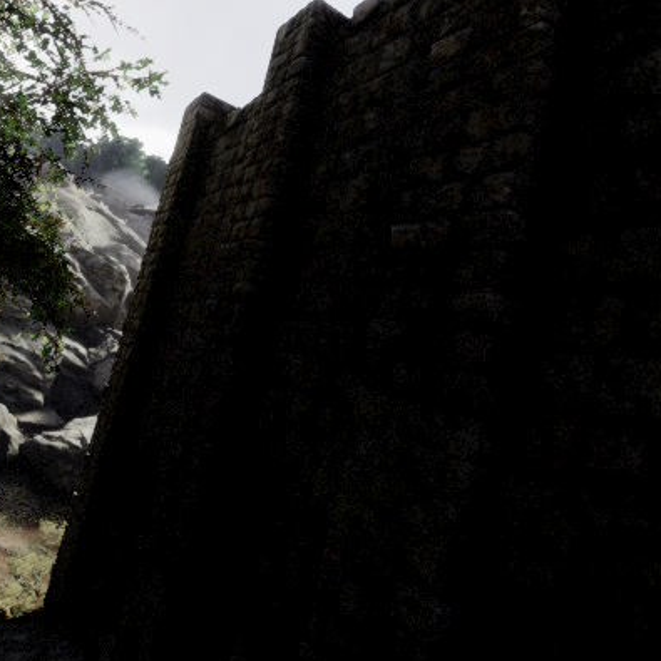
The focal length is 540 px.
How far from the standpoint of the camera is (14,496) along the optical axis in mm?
16523

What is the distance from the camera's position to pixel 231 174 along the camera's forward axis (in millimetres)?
10457

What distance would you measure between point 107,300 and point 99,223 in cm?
2439

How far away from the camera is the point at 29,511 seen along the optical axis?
632 inches

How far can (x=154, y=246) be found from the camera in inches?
485

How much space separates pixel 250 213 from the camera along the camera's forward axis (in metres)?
8.26

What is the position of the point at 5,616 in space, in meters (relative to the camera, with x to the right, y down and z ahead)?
(-7.13, 6.26, 11.34)

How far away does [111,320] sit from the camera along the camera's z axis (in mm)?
27857

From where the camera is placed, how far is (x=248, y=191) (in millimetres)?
8529

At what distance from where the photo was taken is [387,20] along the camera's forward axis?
7.18 m

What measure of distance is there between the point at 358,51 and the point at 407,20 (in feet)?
3.20

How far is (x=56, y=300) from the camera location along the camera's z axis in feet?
21.6

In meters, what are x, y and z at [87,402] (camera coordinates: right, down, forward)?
(-11.25, 3.28, 23.93)

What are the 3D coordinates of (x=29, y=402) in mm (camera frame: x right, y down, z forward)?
(-12366, 2914, 20943)
